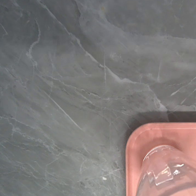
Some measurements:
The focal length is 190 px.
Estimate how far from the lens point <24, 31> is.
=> Approximately 26.2 cm.
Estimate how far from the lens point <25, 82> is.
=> Approximately 26.3 cm.
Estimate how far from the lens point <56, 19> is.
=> Approximately 25.5 cm.
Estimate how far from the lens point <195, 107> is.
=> Approximately 21.7 cm.
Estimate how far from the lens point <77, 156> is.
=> Approximately 25.0 cm.
